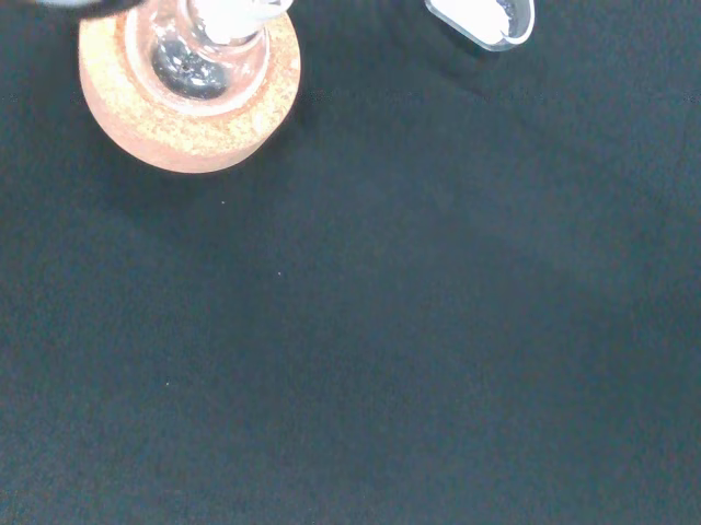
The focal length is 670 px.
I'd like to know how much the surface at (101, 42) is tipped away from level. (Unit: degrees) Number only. 9
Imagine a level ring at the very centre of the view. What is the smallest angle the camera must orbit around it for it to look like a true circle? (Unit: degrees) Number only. 23
